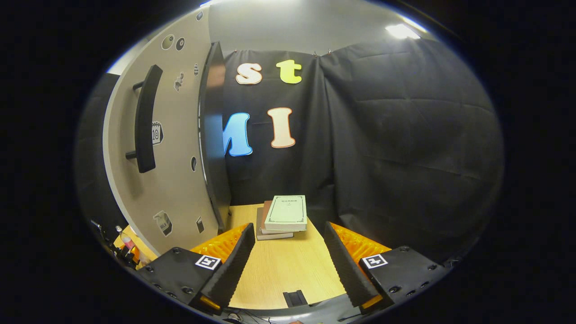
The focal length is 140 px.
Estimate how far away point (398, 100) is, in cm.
45.9
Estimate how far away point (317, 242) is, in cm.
44.3
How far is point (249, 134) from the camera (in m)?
0.776
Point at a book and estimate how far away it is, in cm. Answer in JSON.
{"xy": [286, 218], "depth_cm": 47.9}
